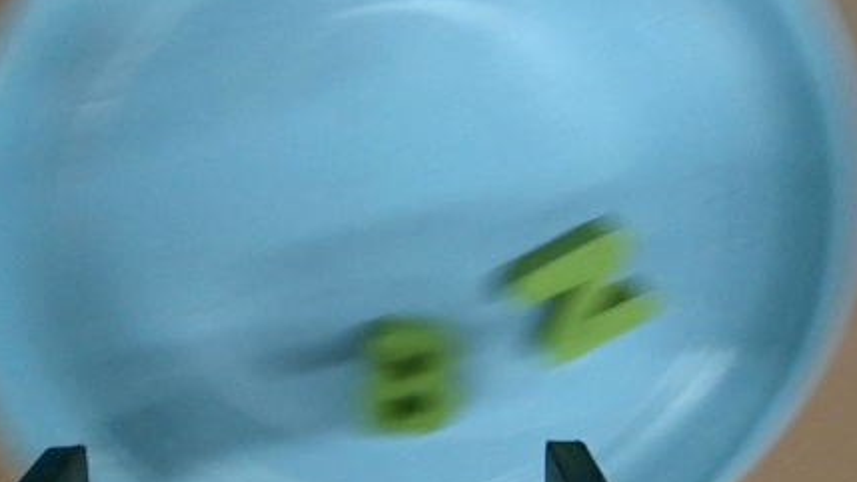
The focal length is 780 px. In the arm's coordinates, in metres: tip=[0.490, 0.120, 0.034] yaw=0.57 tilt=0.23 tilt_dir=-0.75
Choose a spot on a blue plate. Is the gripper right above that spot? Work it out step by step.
Blue plate: at (388, 41)
Going straight down, the gripper lands at: (316, 370)
Offset right in the picture ≈ 0.018 m
Offset up in the picture ≈ 0.082 m
Picture right, in the arm's axes = (cos(yaw), sin(yaw)) = (cos(0.57), sin(0.57)) = (0.842, 0.540)
Picture up, in the arm's axes = (-sin(yaw), cos(yaw)) = (-0.540, 0.842)
Move = offset right · picture right + offset up · picture up = 0.018 · (0.842, 0.540) + 0.082 · (-0.540, 0.842) = (-0.029, 0.079) m
Target = tip + move = (0.490, 0.120) + (-0.029, 0.079) = (0.461, 0.199) m
Length of the move = √((-0.029)² + 0.079²) = 0.084 m
Lined up (within 0.02 m)? 0.084 ≥ 0.02, so no
